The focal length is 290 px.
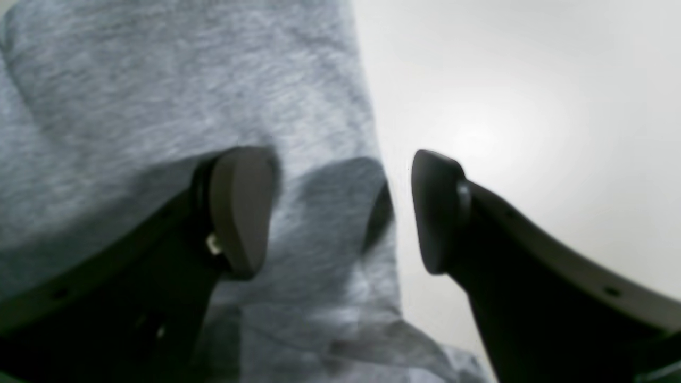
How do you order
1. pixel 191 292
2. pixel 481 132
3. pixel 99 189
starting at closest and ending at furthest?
pixel 191 292 → pixel 99 189 → pixel 481 132

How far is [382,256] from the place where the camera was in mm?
129

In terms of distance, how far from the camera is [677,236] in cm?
17.0

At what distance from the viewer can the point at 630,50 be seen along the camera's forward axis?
6.05 inches

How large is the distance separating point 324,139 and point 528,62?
0.342 feet

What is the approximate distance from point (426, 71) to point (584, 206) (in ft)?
0.37

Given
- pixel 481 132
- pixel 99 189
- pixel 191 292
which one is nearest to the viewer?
pixel 191 292

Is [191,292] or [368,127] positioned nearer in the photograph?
[191,292]

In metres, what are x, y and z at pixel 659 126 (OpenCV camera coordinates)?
(0.180, -0.037, 0.162)

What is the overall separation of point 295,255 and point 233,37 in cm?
8.8

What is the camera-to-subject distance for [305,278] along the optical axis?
0.385 feet

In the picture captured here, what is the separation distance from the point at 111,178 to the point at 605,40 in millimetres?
236

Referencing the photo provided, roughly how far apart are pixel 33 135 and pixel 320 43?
0.11 metres

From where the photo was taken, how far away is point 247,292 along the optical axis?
105mm

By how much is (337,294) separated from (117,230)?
83 millimetres

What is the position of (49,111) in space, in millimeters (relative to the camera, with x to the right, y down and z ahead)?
(-102, -28, 100)

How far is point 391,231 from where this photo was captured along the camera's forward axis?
0.13m

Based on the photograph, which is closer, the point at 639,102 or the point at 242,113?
the point at 242,113

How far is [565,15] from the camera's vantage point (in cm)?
14.0

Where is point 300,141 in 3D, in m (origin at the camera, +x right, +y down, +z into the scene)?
(-0.016, -0.021, 0.119)

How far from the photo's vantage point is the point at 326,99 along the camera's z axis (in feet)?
0.39

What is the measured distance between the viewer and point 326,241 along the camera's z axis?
123 mm

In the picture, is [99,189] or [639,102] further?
[639,102]
